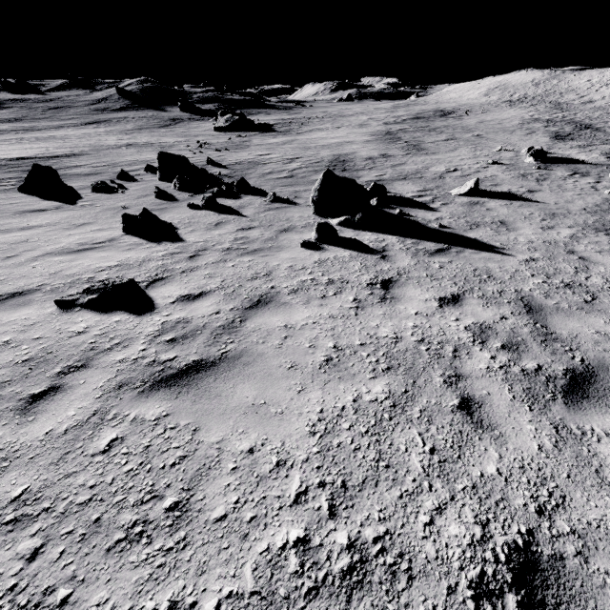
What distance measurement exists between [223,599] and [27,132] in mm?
65298

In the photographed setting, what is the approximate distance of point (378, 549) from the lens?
1.87 m

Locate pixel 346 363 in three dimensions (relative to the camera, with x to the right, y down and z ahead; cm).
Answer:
(47, 66, 343)

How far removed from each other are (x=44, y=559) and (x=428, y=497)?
245 centimetres

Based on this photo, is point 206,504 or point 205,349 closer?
point 206,504

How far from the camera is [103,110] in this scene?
224ft

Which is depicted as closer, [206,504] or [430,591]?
[430,591]

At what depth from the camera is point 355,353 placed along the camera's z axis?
360 cm

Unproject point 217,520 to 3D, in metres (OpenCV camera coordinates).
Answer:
(-0.57, 1.42, 2.01)

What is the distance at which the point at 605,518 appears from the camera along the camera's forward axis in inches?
80.0

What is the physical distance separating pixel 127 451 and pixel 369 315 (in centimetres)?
320

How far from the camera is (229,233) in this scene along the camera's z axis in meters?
8.26

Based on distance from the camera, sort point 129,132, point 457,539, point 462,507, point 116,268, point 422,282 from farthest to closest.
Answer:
1. point 129,132
2. point 116,268
3. point 422,282
4. point 462,507
5. point 457,539

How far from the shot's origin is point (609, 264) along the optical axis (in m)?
6.07

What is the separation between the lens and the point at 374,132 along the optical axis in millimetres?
33156

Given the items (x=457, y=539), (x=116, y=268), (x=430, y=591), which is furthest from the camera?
(x=116, y=268)

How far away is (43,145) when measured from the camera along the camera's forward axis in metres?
29.7

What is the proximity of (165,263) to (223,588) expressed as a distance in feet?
18.8

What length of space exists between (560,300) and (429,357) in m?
2.97

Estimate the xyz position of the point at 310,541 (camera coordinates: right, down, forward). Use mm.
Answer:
(33, 1480, 1905)

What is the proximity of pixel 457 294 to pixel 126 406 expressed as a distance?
4.80m

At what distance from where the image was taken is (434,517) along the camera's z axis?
2035mm

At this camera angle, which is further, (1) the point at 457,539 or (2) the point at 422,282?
(2) the point at 422,282
